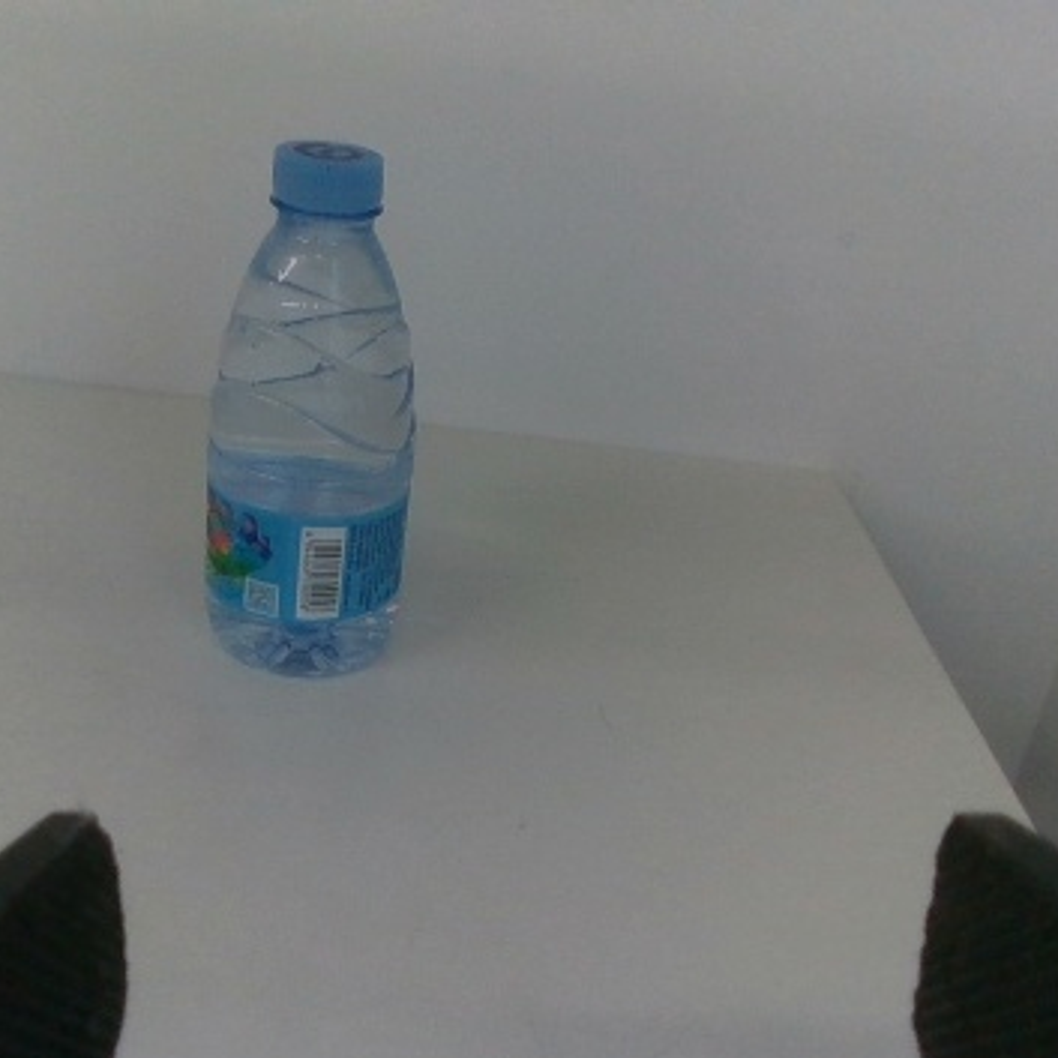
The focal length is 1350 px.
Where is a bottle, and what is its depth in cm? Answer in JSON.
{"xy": [313, 403], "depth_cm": 41.5}
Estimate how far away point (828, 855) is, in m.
0.40
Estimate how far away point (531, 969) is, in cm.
34.5
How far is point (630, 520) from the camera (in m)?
0.60
